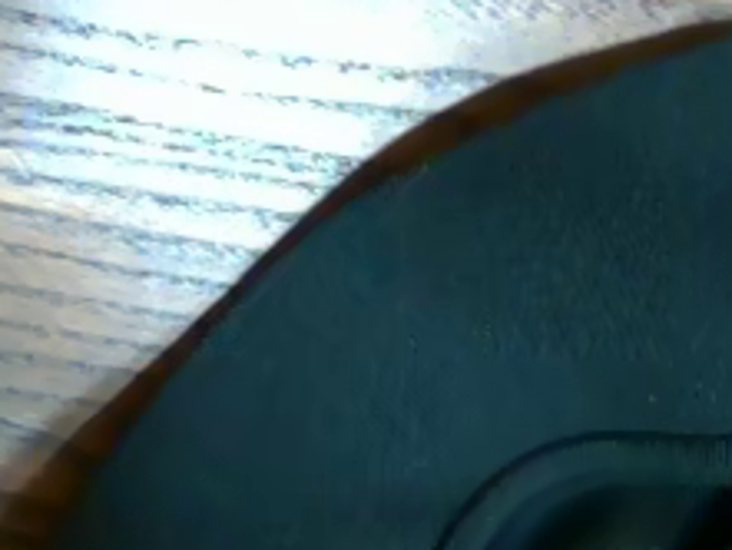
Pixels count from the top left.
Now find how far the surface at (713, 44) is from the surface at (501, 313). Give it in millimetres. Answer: 55 mm
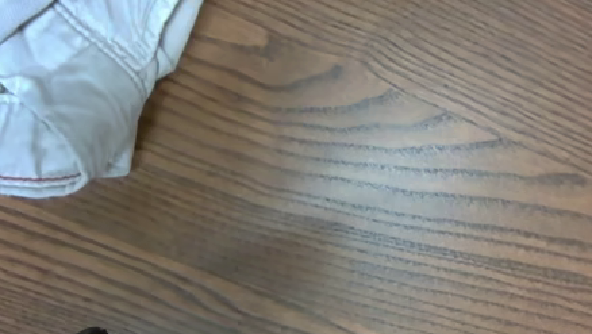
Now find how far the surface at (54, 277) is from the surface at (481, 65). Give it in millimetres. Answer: 240 mm
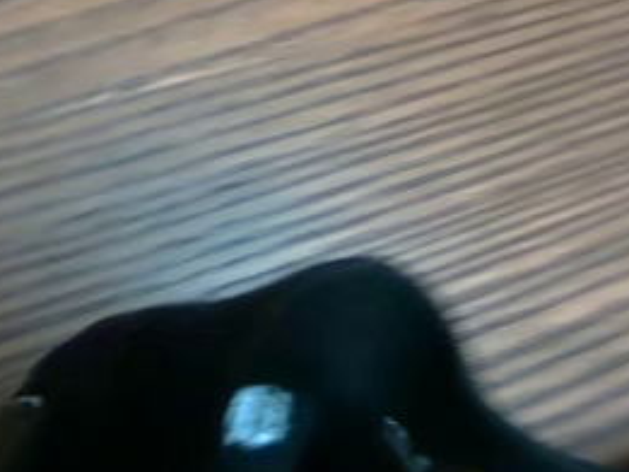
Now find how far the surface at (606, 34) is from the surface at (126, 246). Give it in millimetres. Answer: 94 mm
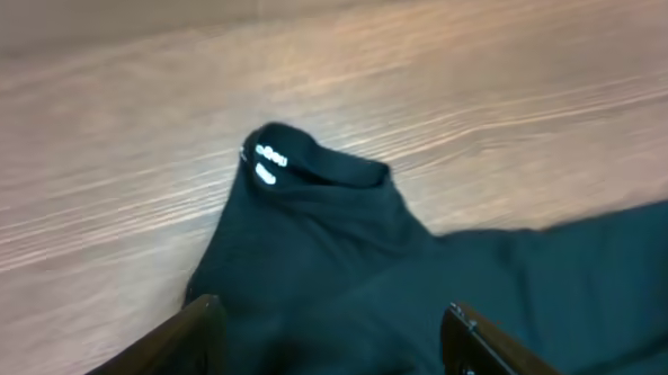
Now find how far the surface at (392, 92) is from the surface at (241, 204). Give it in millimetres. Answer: 171 mm
